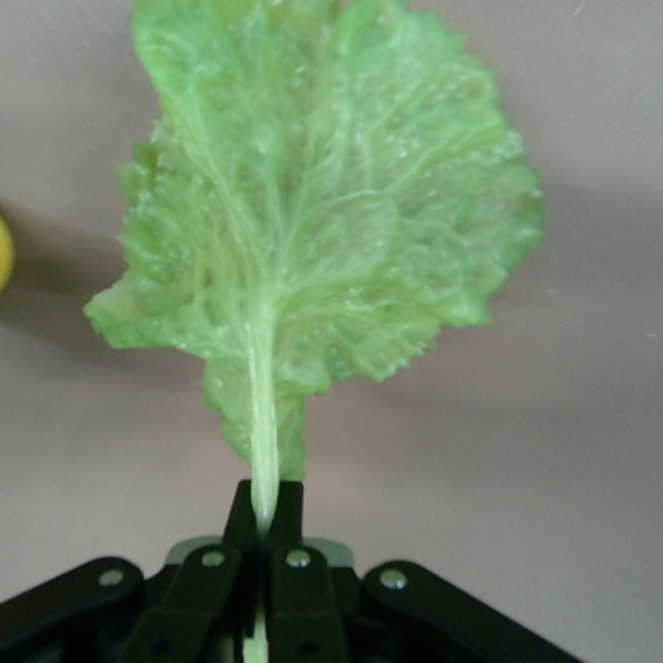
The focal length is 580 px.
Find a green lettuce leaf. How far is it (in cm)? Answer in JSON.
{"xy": [332, 193], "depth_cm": 14.5}
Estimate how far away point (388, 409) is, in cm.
23.2
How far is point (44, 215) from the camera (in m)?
0.208
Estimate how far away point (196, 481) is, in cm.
24.8
